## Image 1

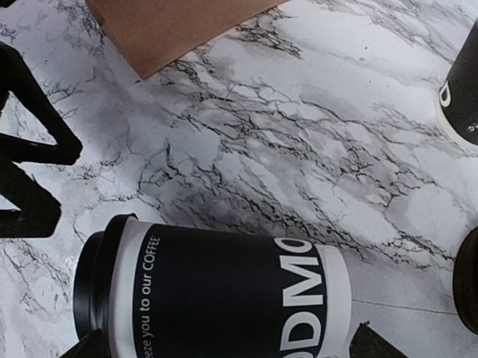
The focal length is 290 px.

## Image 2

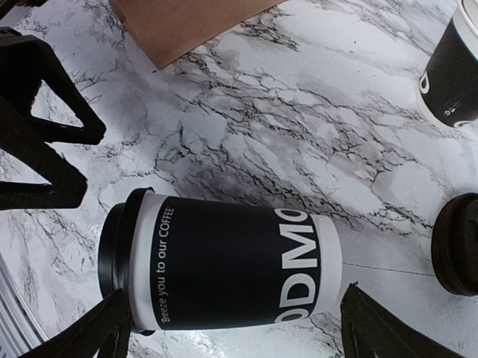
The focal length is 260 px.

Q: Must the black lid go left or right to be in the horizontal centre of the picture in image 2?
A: left
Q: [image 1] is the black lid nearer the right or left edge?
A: right
